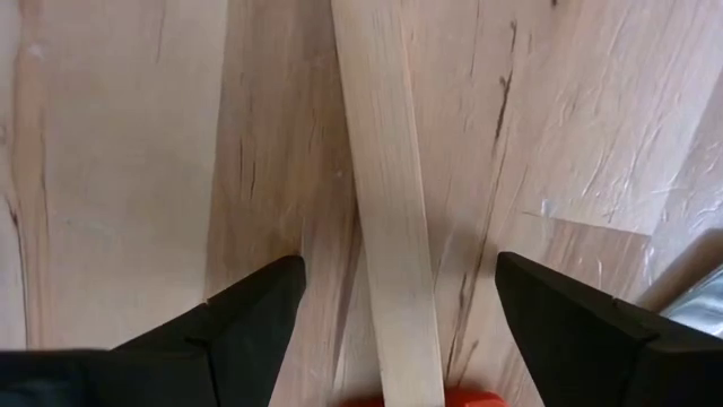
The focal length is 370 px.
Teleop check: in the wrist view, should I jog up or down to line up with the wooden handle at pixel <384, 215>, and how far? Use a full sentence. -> The TCP, moving up or down in the tool frame to center on the wooden handle at pixel <384, 215>, needs to go 1.7 centimetres up.
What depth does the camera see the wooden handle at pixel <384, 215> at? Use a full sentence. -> The wooden handle at pixel <384, 215> sits 10.0 centimetres from the camera.
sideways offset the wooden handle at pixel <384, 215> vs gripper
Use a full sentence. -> Centering the tool tip on the wooden handle at pixel <384, 215> calls for a sideways translation of 0.7 centimetres to the left.
